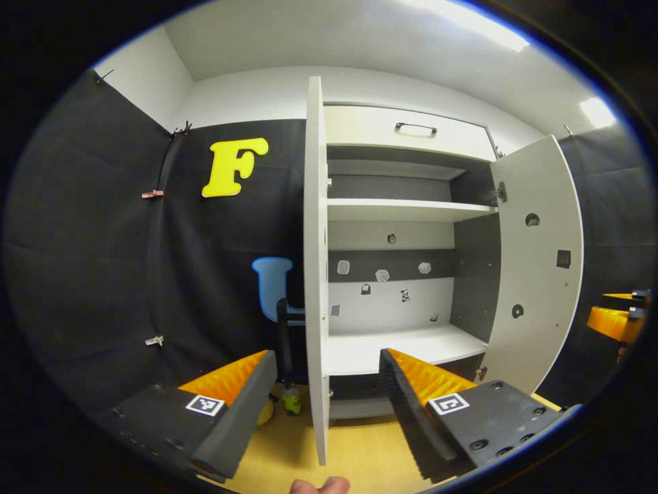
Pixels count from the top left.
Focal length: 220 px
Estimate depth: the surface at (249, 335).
roughly 0.646 m
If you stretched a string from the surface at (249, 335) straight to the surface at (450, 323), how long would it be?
roughly 0.625 m
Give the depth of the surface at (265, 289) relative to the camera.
roughly 0.650 m
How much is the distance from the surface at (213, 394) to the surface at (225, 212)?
roughly 0.671 m
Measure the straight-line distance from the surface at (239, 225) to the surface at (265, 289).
roughly 0.242 m
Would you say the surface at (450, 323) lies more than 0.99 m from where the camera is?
nope
